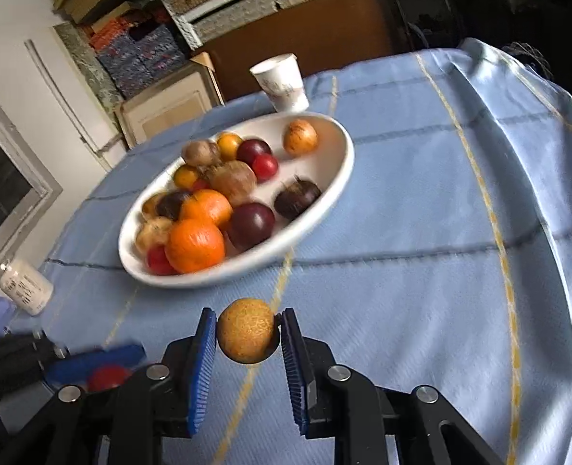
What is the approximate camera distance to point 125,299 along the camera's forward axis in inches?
10.40

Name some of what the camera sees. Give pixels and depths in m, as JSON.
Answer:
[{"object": "white oval ceramic bowl", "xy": [337, 183], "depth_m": 0.209}, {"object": "rough netted skin", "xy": [247, 334], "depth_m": 0.111}, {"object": "white paper cup", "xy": [279, 82], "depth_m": 0.402}]

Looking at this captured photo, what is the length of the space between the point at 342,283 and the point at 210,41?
4.367 feet

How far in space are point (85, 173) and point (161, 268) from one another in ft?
4.737

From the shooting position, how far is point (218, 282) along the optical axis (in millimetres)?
234

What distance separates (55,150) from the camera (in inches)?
43.54

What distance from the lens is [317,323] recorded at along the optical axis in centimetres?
17.8

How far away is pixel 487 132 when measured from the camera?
230 mm

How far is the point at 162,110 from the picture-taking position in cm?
130.7

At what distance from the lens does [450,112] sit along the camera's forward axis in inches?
11.29

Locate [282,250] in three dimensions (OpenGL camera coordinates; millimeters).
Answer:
(-3, -13, -216)

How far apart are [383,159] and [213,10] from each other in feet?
4.160

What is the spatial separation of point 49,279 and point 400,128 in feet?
1.856

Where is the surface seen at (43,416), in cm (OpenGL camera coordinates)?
(-6.1, -4.8, -4.6)

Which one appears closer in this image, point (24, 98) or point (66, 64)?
point (24, 98)

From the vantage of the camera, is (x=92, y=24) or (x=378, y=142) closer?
(x=378, y=142)

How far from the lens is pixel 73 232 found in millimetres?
454

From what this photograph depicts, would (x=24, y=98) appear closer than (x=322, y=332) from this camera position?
No
